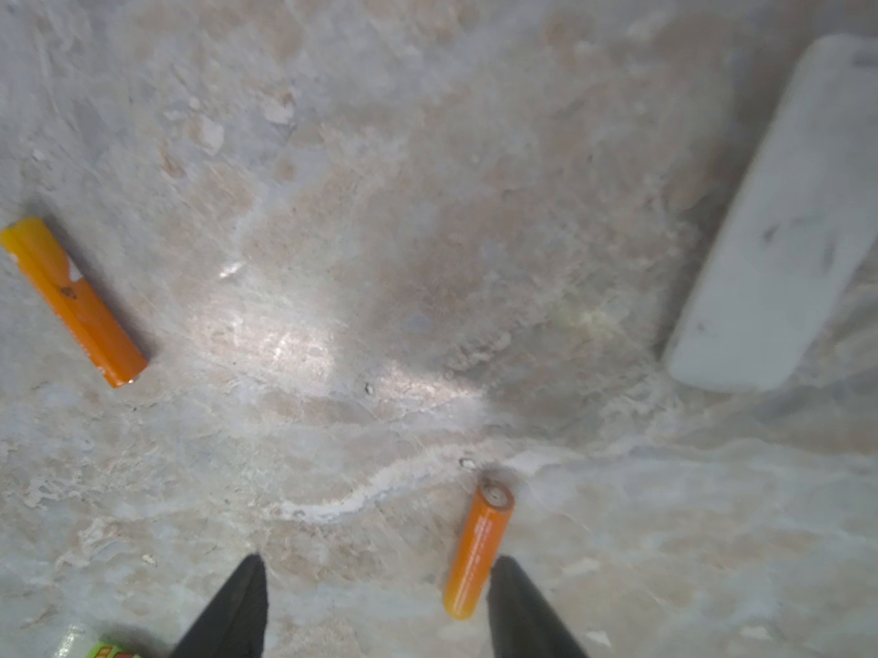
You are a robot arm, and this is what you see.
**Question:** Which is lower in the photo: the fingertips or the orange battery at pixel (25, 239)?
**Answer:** In the photo, the fingertips appear lower than the orange battery at pixel (25, 239).

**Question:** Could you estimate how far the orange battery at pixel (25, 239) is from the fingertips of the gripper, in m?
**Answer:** I estimate 0.109 m.

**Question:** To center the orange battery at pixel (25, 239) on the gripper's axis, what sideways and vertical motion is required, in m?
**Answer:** You'd move 0.081 m left and 0.060 m up.

